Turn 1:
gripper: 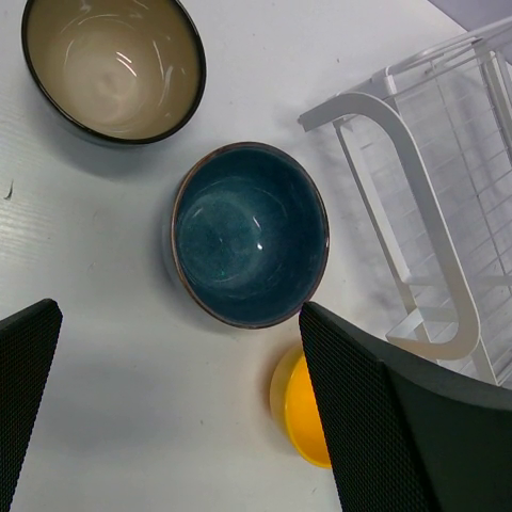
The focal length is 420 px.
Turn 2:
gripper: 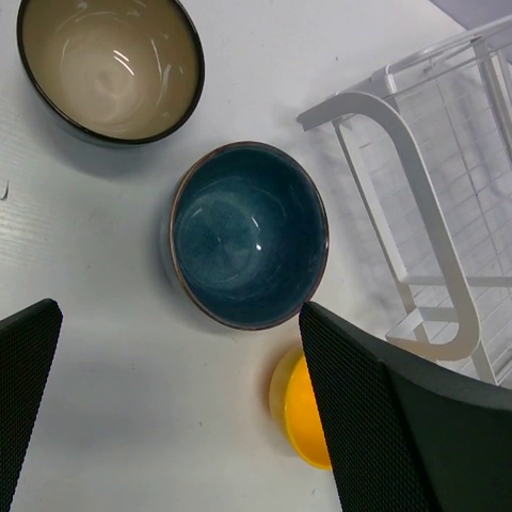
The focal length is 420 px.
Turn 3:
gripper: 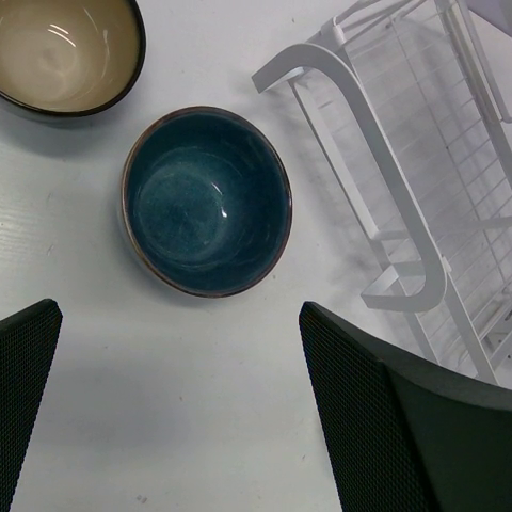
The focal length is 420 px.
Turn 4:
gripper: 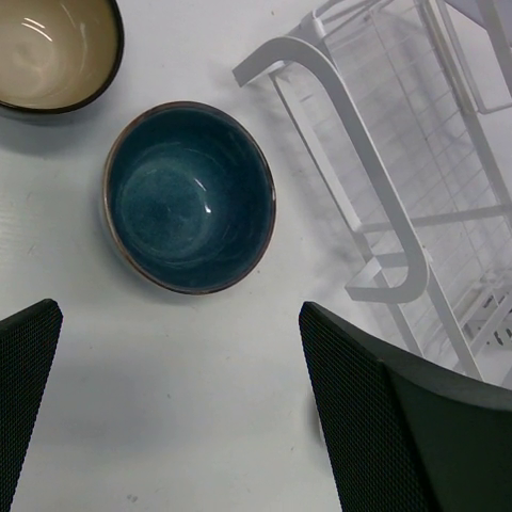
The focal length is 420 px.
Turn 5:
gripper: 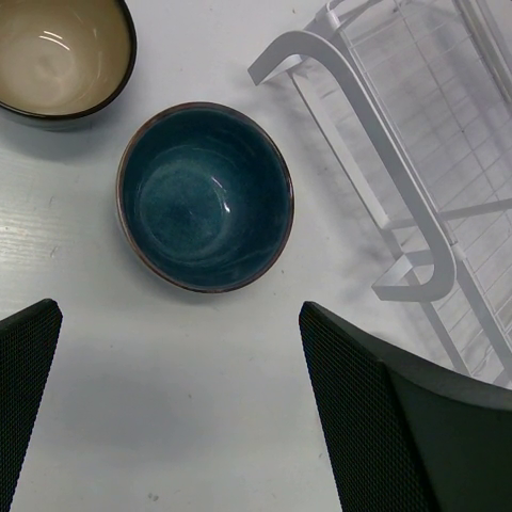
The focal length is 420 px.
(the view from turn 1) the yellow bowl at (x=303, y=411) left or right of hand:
right
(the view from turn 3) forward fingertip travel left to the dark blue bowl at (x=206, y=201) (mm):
191
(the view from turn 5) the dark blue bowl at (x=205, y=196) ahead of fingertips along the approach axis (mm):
191
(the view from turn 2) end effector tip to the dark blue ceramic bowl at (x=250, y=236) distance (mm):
235
